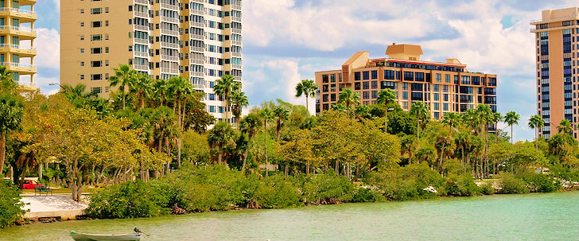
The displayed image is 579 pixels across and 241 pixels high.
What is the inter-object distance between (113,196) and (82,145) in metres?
5.69

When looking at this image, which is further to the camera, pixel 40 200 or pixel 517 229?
pixel 40 200

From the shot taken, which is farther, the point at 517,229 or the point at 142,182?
the point at 142,182

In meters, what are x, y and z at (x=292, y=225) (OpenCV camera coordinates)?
(0.28, 8.19, 67.35)

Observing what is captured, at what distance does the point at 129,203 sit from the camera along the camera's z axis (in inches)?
2939

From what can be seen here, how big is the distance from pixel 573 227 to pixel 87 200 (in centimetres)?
4331

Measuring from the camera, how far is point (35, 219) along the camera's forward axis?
6890 centimetres

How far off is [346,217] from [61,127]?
25732 mm

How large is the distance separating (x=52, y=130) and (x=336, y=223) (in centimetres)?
2643

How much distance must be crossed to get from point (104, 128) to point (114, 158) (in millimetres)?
2792

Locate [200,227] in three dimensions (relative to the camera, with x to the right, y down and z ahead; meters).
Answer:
(-6.64, 8.03, 65.92)

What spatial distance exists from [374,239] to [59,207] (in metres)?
31.1

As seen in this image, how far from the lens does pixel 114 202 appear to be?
7363 cm

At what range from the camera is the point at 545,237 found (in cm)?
5689

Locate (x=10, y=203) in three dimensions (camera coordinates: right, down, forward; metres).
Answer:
(-19.75, 5.90, 64.13)

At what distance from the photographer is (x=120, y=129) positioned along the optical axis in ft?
259

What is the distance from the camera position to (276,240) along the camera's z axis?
55.3m

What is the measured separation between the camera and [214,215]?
79.0 m

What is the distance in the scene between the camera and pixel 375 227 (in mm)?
65758

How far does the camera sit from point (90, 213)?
7325 centimetres

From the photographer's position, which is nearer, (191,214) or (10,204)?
(10,204)
